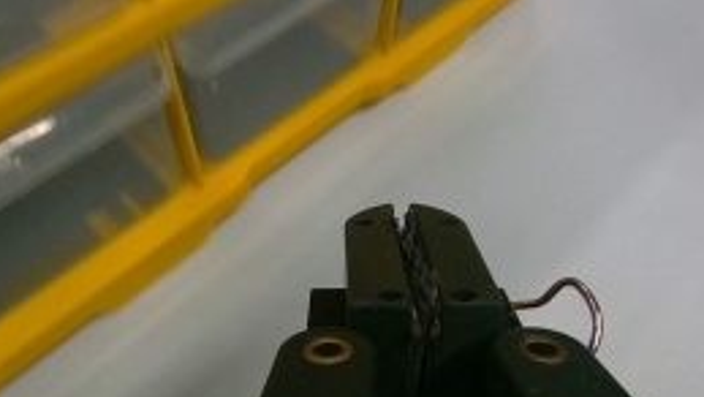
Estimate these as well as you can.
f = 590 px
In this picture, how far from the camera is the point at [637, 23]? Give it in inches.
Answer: 14.9in
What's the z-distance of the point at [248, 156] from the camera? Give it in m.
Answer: 0.269m
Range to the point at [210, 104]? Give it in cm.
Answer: 23.1cm
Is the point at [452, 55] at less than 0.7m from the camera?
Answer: yep
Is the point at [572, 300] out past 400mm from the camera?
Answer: nope
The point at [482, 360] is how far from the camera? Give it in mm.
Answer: 82mm
